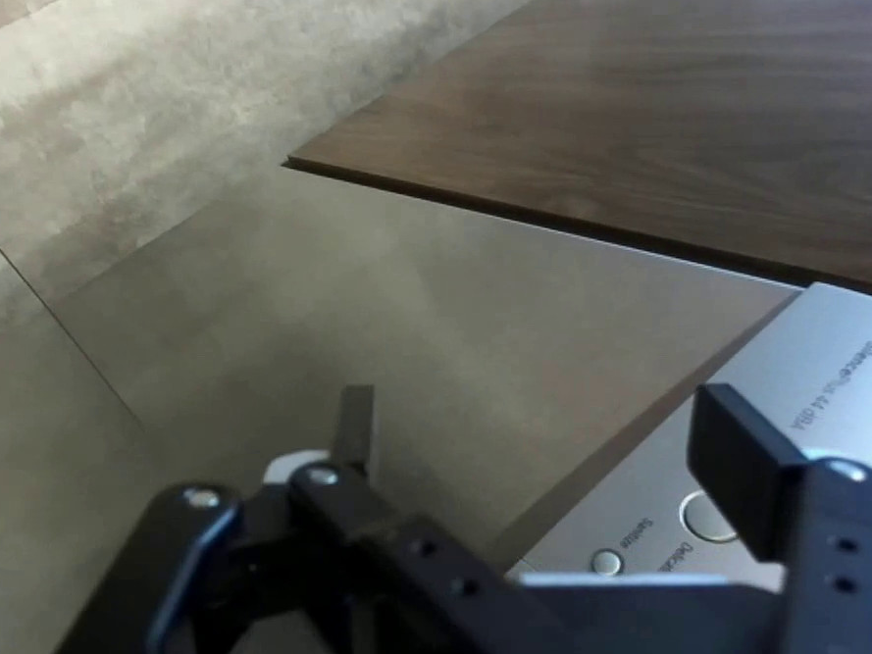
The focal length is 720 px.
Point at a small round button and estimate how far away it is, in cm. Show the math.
Position in the image: (703, 520)
Edges: (686, 497), (720, 543)
Size in pixels = √((720 − 686)² + (543 − 497)²) = 57 px
Actual size ≈ 2.1 cm
Depth = focal length × actual size / size in pixels = 720 × 2.1 / 57 = 26.5 cm
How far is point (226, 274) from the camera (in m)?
0.628
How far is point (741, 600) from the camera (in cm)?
9.3
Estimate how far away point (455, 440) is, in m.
0.363
